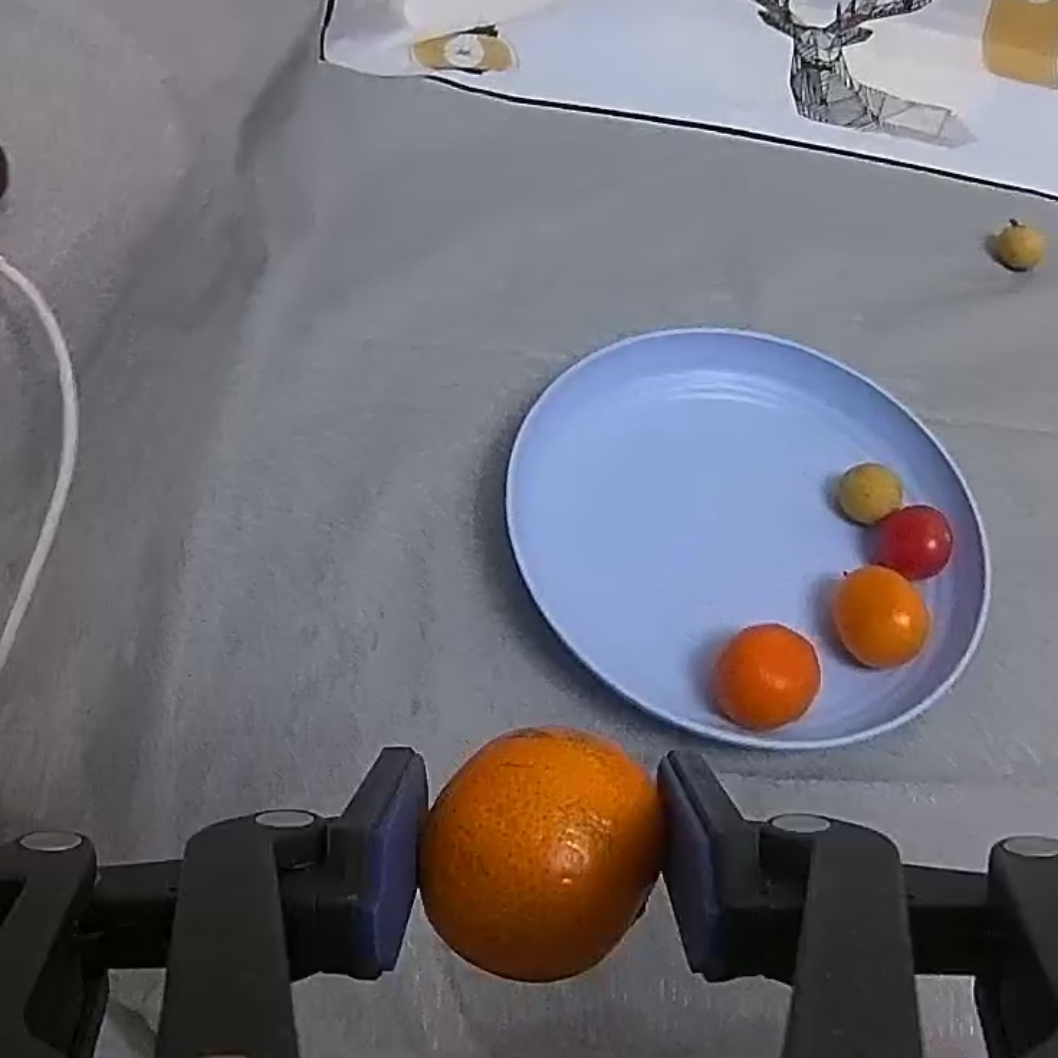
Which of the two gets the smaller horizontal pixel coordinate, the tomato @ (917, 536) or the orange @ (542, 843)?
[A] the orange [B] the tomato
[A] the orange
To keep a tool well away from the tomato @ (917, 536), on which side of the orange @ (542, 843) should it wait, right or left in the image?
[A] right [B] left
[B] left
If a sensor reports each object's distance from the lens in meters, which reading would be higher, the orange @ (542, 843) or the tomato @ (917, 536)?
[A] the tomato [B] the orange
[A] the tomato
